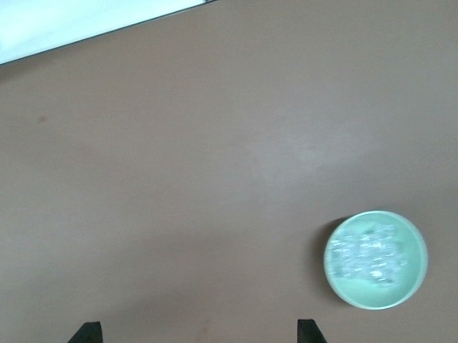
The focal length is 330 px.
the pale green bowl @ [361, 293] width, estimated - 14 cm
sensor-to-pale green bowl @ [361, 293] distance - 47 cm
